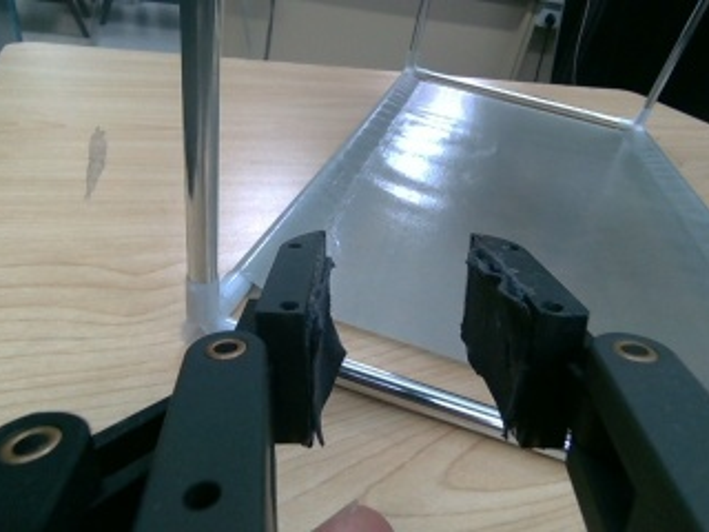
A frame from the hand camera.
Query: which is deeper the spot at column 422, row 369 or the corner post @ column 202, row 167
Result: the spot at column 422, row 369
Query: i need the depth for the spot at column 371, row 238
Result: 25.6 centimetres
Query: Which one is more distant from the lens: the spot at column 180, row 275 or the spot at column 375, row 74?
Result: the spot at column 375, row 74
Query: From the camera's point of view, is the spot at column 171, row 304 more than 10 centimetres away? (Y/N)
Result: Y
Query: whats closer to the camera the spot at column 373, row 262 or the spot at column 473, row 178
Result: the spot at column 373, row 262
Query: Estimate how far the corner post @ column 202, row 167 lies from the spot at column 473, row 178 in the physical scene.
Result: 24.2 centimetres
